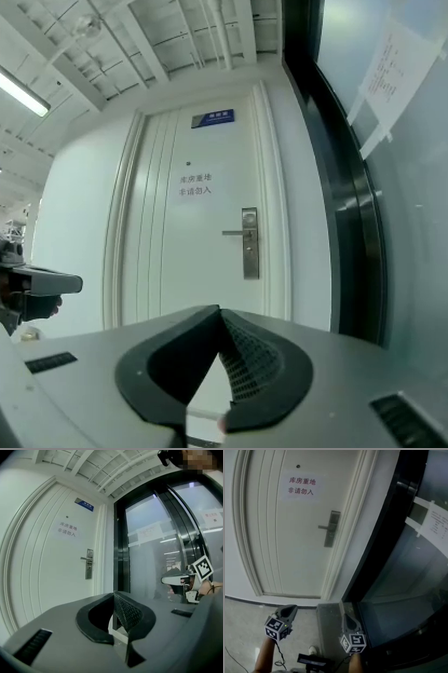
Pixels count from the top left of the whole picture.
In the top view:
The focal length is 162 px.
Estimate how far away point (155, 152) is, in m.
1.012
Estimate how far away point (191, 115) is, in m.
1.022
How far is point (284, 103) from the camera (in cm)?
86.2
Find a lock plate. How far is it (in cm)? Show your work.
Pixel: (250, 243)
Edge pixels: (249, 208), (251, 279)
Span in the image = sqrt((251 - 249)^2 + (279 - 208)^2) = 71 px
Physical span: about 33.6 cm
Distance from the camera = focal length * physical span / span in the image = 162 * 33.6 / 71 = 76.7 cm
